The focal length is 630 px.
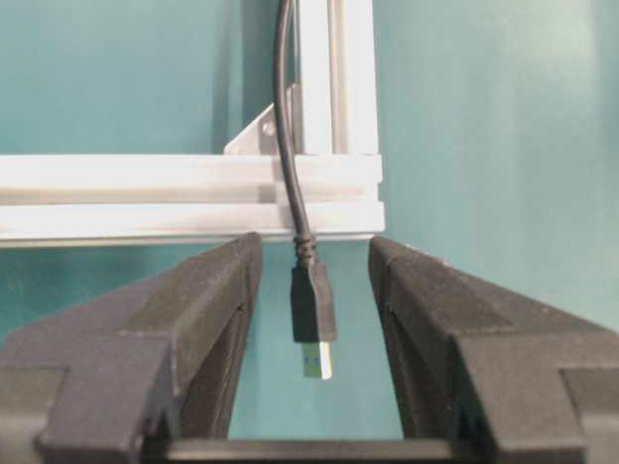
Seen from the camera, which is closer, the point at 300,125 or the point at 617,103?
the point at 300,125

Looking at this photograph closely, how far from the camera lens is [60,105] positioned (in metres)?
0.257

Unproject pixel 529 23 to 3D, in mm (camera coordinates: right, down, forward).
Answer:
(101, -96, 289)

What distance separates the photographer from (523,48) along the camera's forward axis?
287mm

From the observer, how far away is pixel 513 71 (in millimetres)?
285

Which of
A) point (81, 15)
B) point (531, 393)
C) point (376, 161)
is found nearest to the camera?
point (531, 393)

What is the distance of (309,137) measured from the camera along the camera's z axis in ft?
0.792

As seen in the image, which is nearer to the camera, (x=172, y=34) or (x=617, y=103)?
(x=172, y=34)

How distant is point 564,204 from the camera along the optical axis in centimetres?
27.8

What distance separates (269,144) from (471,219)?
0.310 feet

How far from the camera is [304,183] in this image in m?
0.240

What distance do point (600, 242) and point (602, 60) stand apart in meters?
0.085

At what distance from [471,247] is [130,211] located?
5.57 inches

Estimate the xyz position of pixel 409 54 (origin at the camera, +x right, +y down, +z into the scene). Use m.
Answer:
(0.044, -0.079, 0.280)

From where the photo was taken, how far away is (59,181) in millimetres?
226

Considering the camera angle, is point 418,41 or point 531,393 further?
point 418,41

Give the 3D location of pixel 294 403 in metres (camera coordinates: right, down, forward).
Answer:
(-0.006, 0.068, 0.251)

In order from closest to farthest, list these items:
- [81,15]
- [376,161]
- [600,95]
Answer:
[376,161]
[81,15]
[600,95]

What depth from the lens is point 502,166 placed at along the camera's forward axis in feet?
0.910

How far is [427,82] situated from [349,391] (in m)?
0.137

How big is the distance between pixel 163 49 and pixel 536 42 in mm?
167

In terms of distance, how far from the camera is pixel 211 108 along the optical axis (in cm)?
26.4

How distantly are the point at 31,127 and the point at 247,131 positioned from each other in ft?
0.297
